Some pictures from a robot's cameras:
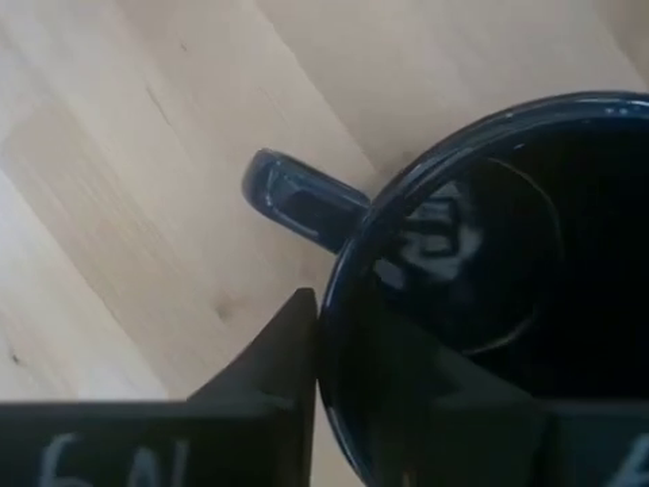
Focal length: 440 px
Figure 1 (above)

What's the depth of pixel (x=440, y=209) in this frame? I'd estimate 6.2 inches.
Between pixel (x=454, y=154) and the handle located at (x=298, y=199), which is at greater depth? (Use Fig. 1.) The handle located at (x=298, y=199) is the more distant one.
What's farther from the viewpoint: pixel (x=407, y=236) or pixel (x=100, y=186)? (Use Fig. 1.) Farther: pixel (x=100, y=186)
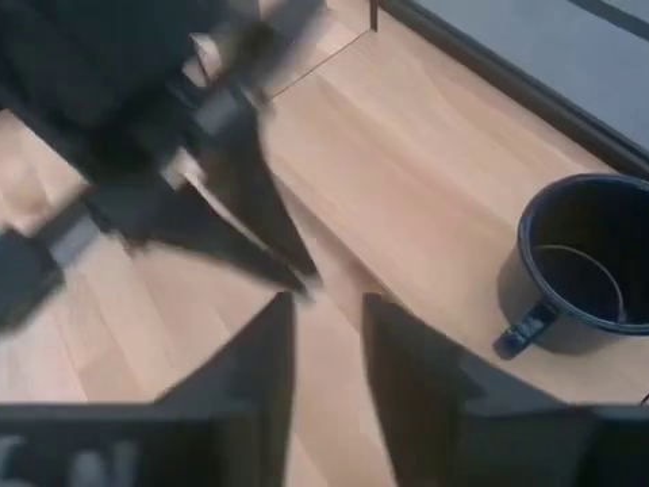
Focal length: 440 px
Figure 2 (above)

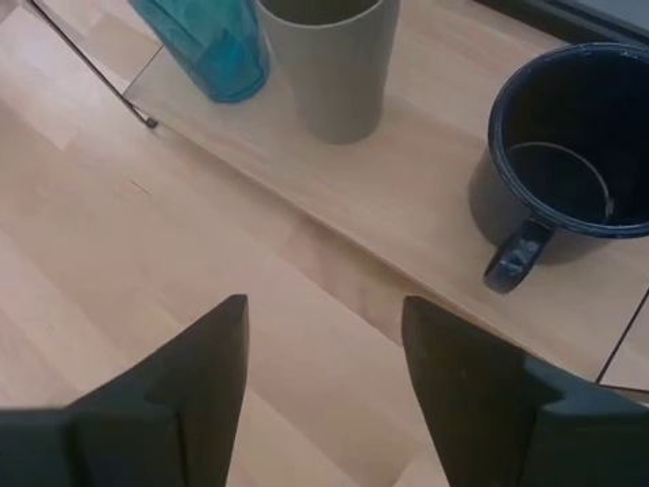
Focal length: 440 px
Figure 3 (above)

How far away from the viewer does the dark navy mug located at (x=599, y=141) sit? 11.3 inches from the camera.
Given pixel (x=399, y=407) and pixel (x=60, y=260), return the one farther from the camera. I'd go with pixel (x=60, y=260).
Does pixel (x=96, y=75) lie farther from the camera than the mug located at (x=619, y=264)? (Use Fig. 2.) no
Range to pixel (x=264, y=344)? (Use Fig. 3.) I'd say 13.3 inches.
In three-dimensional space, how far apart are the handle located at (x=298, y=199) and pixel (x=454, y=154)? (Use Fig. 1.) It comes to 1.9 inches.
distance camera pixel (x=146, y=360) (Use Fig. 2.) The depth is 15.7 inches.
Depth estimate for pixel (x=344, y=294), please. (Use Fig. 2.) Roughly 16.1 inches.
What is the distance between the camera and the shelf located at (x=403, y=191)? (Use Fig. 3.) Roughly 12.3 inches from the viewpoint.
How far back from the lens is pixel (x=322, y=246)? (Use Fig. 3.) Pixel (x=322, y=246) sits about 14.0 inches away.
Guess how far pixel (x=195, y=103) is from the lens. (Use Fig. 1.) Around 7.2 inches.
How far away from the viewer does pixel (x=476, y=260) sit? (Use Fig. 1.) 6.3 inches.
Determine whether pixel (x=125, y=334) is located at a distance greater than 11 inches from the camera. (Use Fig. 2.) yes
